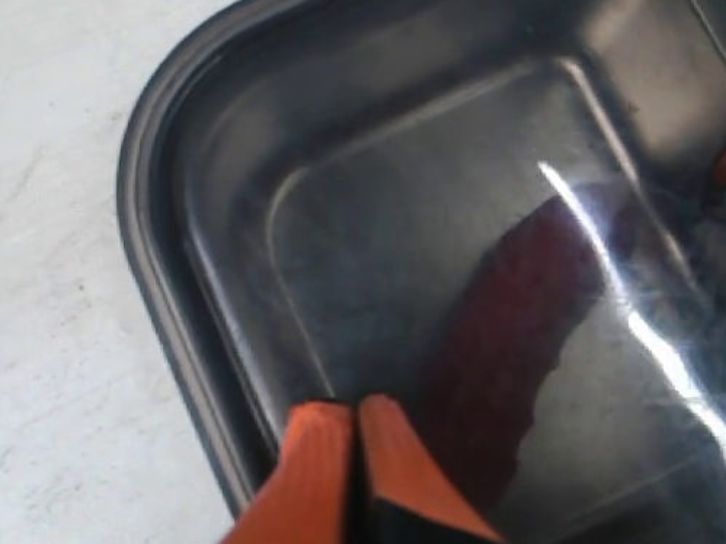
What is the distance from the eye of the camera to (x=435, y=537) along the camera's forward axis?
0.253 feet

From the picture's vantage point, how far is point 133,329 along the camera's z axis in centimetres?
19.3

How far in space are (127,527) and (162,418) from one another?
0.029 metres

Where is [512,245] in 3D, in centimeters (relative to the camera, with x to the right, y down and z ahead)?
(4.0, -0.7, 19.0)

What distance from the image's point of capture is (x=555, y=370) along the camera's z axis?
0.188 meters

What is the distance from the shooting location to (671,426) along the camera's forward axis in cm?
18.8

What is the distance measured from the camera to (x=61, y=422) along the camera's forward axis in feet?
0.624

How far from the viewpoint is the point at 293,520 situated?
0.263 feet

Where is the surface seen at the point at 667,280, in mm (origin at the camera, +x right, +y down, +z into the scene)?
(80, 2, 191)

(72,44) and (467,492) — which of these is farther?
(72,44)

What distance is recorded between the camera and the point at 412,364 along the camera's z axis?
188 millimetres

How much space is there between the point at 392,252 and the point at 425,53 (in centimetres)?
5.2

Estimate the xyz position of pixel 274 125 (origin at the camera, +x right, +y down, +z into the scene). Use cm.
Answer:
(-2.3, -3.8, 18.7)

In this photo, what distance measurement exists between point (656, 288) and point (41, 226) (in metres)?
0.167

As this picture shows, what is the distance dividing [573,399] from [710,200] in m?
0.061

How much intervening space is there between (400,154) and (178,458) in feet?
0.331

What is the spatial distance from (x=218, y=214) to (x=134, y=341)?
4.2cm

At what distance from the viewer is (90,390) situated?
0.627 feet

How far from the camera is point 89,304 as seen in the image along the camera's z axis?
19.4cm
